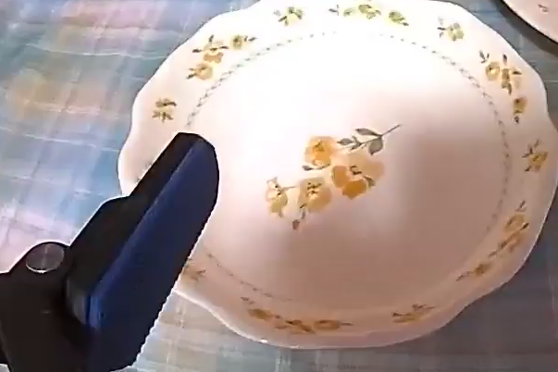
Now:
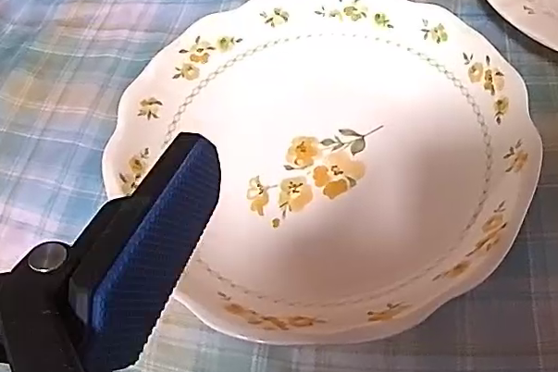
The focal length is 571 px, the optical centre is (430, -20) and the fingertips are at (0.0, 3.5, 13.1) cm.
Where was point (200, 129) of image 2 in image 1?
[205, 129]
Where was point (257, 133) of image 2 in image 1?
[273, 134]
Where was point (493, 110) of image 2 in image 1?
[511, 109]
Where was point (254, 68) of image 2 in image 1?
[268, 67]
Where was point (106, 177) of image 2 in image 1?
[123, 180]
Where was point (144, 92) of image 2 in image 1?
[159, 92]
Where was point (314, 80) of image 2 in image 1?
[329, 79]
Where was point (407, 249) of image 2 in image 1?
[428, 250]
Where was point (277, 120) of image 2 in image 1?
[292, 120]
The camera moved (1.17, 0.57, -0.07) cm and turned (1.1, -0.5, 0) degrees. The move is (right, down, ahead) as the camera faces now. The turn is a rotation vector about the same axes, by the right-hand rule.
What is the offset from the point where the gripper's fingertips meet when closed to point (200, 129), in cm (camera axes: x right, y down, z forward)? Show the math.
In image 1: (205, 129)
Lens distortion: too large to triangulate
Depth ≈ 28.3 cm
Right of the camera ≈ -12.4 cm
Down from the camera ≈ 8.0 cm
Offset = (right, down, depth) - fingertips = (-12.4, 8.0, 28.3) - (0.0, 3.5, 13.1) = (-12.4, 4.5, 15.2) cm
Would the fingertips close on that exact spot? no
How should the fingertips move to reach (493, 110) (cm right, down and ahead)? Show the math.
In image 1: (511, 109)
Lens distortion: small
Corrected for the turn = (511, 109) rotated by (-1.1, 0.5, 0) degrees = (516, 121)
Disparity in x = 516 - 493 = 23 px
Pixels from centre = 516 - 430 = 86 px
Depth = (focal length * move right - pixels from centre * move ahead) / disparity = (571 * 1.17 - 86 * (-0.07)) / 23 = (668.07 - (-6.02)) / 23 = 674.09 / 23 = 29.3 cm
Right of the camera = (x - centre x) * depth / focal length = (493 - 430) * 29.3 / 571 = 3.2 cm
Down from the camera = (y - centre y) * depth / focal length = (110 - (-20)) * 29.3 / 571 = 6.7 cm
Offset = (right, down, depth) - fingertips = (3.2, 6.7, 29.3) - (0.0, 3.5, 13.1) = (3.2, 3.2, 16.2) cm
Would the fingertips close on that exact spot? no
